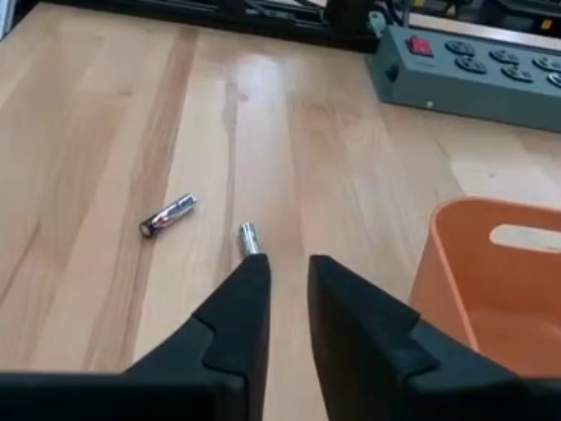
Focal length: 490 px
Should the robot move its gripper left or right to get away from the battery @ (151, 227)? -> Right.
hey, quick one: if someone slid the battery over to the grey power strip, would it be getting closer to the camera or farther from it? -> Farther.
To put the grey power strip where the battery is, should it go right or left in the photo? -> Left.
To reach the grey power strip in this image, which way should the battery go vertically? -> Up.
